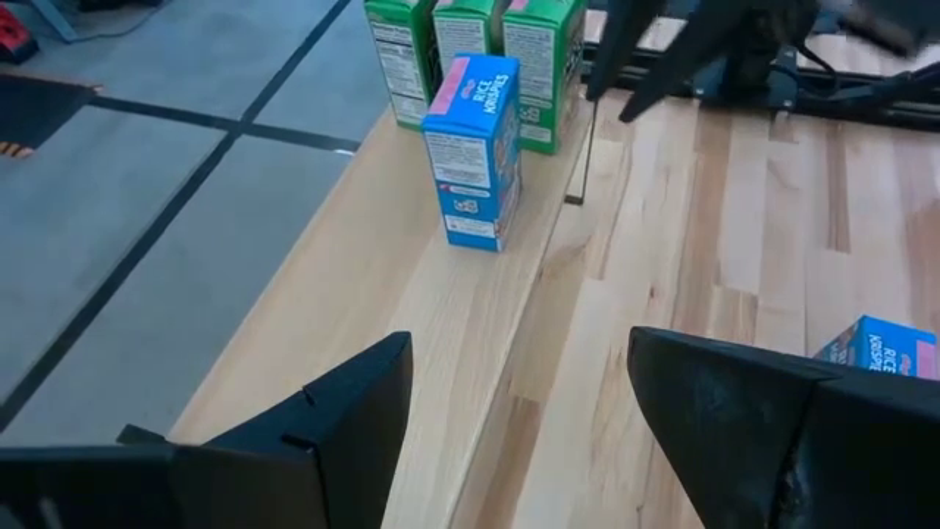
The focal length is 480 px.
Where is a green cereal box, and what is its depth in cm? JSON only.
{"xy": [403, 43], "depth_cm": 37.1}
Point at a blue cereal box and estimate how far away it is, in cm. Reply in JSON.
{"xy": [472, 119], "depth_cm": 27.5}
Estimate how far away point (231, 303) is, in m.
1.540
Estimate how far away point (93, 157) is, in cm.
201.4
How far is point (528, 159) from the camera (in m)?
0.417
